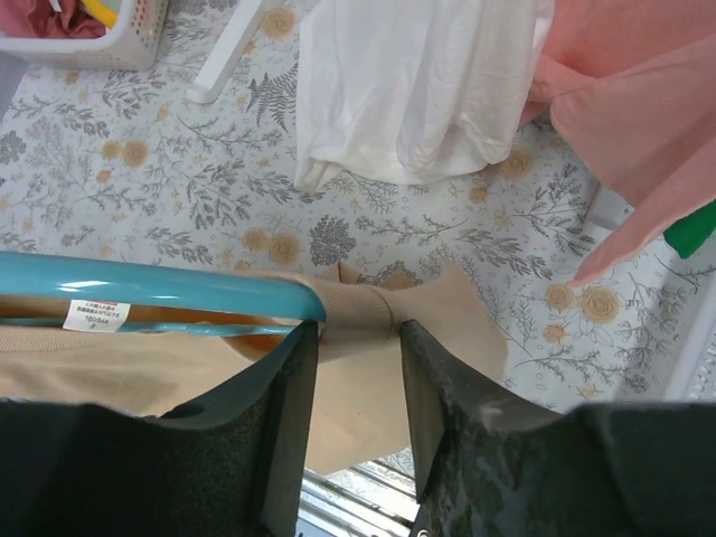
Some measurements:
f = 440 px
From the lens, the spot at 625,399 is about 441 mm away.
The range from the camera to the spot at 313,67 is 568 mm.
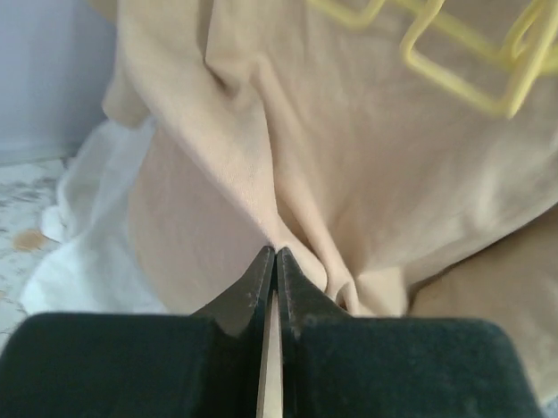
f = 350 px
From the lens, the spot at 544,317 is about 206 mm away.
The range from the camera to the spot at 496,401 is 30 mm.
